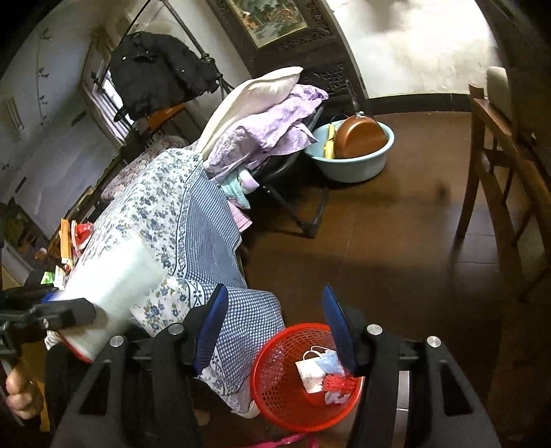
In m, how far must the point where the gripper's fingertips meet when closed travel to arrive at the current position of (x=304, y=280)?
0.534

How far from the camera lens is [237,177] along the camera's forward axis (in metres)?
0.590

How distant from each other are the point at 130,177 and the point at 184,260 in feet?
4.583

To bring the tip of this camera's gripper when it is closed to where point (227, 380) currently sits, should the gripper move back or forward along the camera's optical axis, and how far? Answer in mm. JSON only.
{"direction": "forward", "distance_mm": 133}

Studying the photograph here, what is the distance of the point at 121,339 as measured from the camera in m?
0.063

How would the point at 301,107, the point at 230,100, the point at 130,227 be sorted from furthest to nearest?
the point at 301,107
the point at 230,100
the point at 130,227

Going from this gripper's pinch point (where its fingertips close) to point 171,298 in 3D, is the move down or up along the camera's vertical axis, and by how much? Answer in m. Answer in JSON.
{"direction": "down", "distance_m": 0.047}

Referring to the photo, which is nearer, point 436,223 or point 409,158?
point 436,223

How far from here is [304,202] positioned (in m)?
0.878

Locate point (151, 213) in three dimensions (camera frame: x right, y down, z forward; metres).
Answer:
(-0.226, -0.040, 0.335)

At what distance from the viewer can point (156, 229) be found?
329mm

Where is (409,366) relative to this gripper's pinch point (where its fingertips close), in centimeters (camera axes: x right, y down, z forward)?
(5.3, 1.7, -6.7)

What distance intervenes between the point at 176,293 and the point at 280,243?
0.562 m

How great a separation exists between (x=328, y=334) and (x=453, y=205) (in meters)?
0.602

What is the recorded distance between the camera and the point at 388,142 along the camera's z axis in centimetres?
65.7

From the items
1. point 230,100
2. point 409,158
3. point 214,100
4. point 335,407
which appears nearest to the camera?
point 335,407

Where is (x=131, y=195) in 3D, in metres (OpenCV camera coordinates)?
(-0.263, -0.072, 0.316)

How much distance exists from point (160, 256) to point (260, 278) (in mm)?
468

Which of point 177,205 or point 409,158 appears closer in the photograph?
point 177,205

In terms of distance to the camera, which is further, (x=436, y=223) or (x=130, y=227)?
(x=436, y=223)

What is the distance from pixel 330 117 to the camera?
1.002m

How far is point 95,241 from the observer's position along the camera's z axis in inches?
11.16

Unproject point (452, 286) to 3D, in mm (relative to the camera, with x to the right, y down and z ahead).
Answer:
(462, 134, 403)

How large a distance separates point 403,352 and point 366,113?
46.77 inches

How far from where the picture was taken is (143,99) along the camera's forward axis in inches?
32.96

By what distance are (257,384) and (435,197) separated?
2.514ft

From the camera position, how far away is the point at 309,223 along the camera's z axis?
2.342ft
